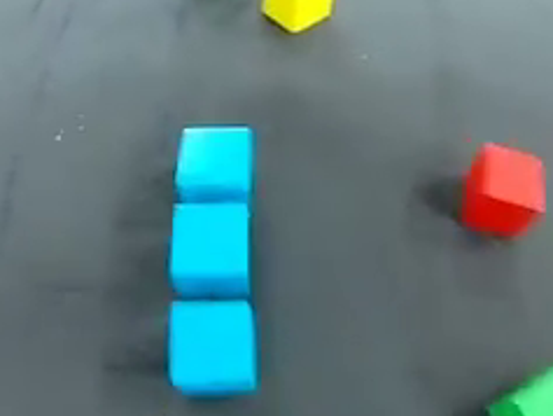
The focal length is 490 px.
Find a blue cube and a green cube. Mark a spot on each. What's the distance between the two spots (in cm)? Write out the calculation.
Blue cube: pixel (211, 337), depth ≈ 17.4 cm
Green cube: pixel (547, 407), depth ≈ 18.1 cm
Gap in the image plane ≈ 13.4 cm
Depth gap = 18.1 − 17.4 = 0.7 cm
Total distance = √(gap in the image plane² + depth gap²) = √(13.4² + 0.7²) = 13.4 cm
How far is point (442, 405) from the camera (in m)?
0.206
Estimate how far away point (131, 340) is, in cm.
19.8
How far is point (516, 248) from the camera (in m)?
0.240
